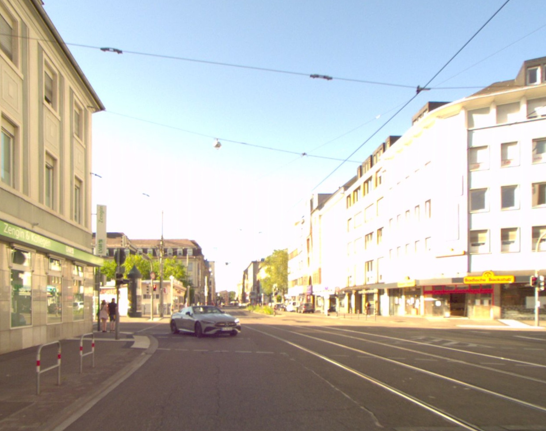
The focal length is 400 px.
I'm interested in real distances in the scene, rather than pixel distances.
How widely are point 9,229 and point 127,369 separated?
17.0 ft

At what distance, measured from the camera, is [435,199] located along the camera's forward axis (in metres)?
34.7

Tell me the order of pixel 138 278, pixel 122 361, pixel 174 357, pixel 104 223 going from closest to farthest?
pixel 122 361 → pixel 174 357 → pixel 104 223 → pixel 138 278

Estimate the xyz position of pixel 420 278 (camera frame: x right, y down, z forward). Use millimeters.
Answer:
(12288, 5564, 35867)

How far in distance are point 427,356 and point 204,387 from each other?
7146mm

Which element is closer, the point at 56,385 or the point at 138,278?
the point at 56,385

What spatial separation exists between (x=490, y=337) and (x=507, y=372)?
9.71 meters

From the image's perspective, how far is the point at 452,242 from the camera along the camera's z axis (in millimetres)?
33020

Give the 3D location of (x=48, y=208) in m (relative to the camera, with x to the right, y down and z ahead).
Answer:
(-8.65, -0.30, 14.85)

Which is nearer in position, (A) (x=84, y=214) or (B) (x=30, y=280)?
(B) (x=30, y=280)

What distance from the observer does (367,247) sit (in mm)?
49572

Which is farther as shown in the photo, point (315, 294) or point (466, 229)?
point (315, 294)

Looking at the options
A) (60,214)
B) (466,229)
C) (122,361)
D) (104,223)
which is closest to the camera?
(122,361)

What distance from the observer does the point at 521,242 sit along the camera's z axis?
1236 inches

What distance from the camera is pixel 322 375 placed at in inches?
320

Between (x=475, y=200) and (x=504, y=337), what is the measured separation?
2031 centimetres

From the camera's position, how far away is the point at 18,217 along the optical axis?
11.9 m

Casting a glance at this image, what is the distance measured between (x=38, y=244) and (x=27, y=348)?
3344mm

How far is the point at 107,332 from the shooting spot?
1966 centimetres

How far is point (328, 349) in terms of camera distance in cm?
1259

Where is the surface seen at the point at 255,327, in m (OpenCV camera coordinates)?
(-1.08, 6.61, 23.11)

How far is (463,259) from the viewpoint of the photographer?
32147 millimetres

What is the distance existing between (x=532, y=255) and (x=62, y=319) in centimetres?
3097
